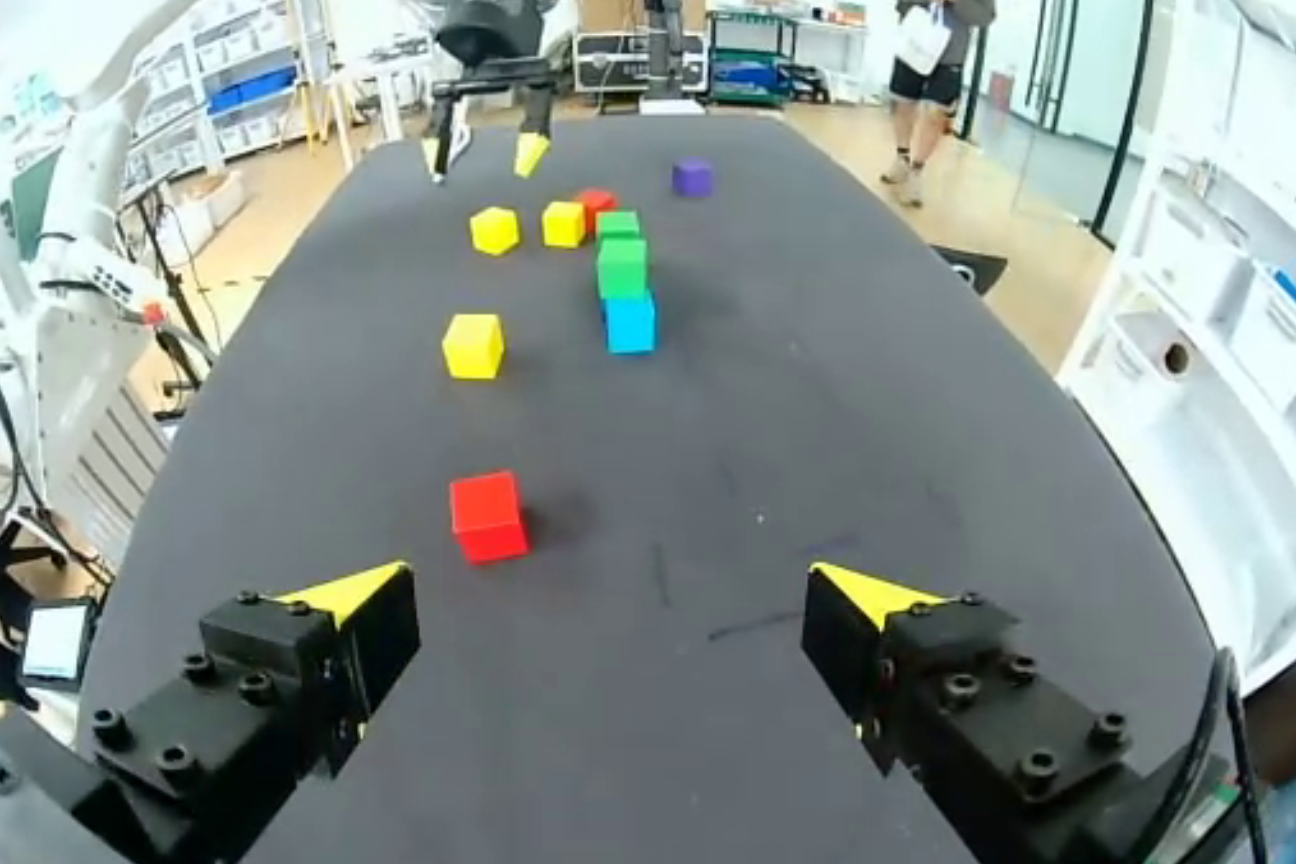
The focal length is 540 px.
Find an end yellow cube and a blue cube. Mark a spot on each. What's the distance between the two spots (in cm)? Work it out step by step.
End yellow cube: pixel (474, 343), depth ≈ 32.4 cm
Blue cube: pixel (632, 325), depth ≈ 34.9 cm
Gap across the image ≈ 9.9 cm
Depth gap = 34.9 - 32.4 = 2.5 cm
Total distance = √(gap across the image² + depth gap²) = √(9.9² + 2.5²) = 10.2 cm
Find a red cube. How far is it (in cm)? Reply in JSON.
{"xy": [486, 515], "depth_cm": 23.2}
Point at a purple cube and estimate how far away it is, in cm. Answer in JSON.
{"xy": [691, 177], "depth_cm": 54.1}
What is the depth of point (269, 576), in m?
0.228
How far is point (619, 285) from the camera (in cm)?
34.7
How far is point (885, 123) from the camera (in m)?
3.738
